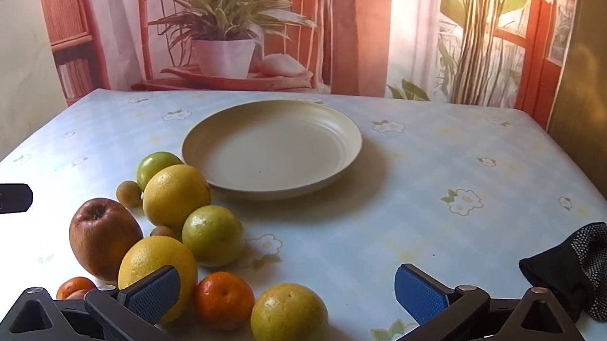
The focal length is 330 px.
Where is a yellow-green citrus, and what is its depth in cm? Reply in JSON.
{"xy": [290, 319], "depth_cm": 17.1}
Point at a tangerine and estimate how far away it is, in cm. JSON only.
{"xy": [223, 301], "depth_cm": 19.2}
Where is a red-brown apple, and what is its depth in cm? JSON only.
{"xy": [103, 234], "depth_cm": 21.2}
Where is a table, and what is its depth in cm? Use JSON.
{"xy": [436, 168], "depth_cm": 34.3}
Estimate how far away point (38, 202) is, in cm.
32.0
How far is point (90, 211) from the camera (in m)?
0.223
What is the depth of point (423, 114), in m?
0.455
